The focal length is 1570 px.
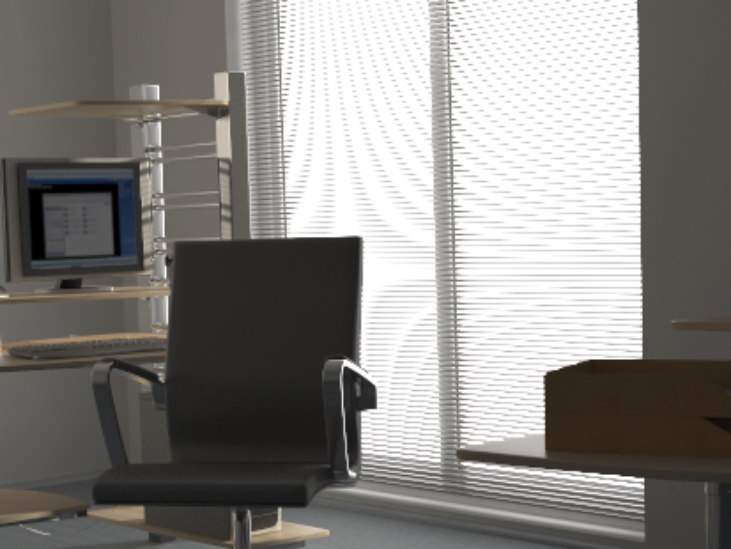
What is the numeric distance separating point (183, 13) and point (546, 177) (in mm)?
2008

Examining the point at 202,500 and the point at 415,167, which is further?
the point at 415,167

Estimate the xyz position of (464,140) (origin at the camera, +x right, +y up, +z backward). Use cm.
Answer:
(34, 46, -549)

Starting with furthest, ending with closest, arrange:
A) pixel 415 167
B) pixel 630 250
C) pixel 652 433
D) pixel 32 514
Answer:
pixel 415 167 > pixel 630 250 > pixel 32 514 > pixel 652 433

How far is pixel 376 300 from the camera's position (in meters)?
5.85

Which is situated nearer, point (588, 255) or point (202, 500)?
point (202, 500)

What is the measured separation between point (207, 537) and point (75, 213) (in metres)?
1.08

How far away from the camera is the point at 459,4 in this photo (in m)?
5.64

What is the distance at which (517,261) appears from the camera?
5.49 m

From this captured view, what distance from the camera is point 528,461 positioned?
2277mm

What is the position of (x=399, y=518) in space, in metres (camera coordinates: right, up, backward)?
(0.12, -0.88, -5.67)

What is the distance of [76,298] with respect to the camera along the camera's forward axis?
4670mm

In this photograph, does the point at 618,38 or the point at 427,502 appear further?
the point at 427,502

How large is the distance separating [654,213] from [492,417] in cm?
102

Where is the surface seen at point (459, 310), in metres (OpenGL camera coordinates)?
(0.34, -0.13, -5.70)

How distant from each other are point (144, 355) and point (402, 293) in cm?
175

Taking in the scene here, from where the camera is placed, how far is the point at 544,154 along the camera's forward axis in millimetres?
5389

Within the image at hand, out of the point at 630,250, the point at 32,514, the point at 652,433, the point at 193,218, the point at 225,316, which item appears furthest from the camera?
the point at 193,218

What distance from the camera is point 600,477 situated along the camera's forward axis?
5.12 meters

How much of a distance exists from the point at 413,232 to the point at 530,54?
2.73 feet

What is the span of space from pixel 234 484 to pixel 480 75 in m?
2.47

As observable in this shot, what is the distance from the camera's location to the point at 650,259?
486cm

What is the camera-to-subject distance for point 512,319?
18.1 ft
